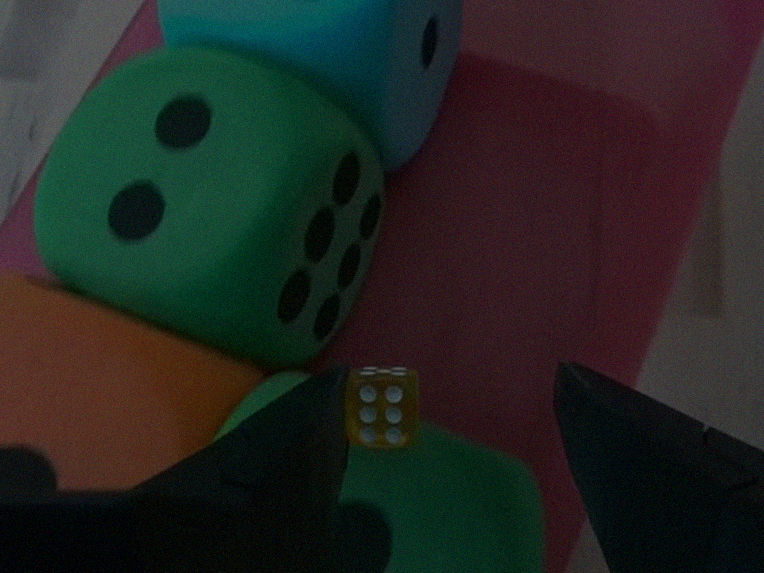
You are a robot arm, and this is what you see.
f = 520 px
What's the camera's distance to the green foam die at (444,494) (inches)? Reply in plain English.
The camera is separated from the green foam die at (444,494) by 4.2 inches.
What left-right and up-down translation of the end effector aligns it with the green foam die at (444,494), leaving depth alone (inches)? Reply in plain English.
The planar move that aligns the end effector with the green foam die at (444,494) is 0.1 inches to the left and 0.8 inches down.
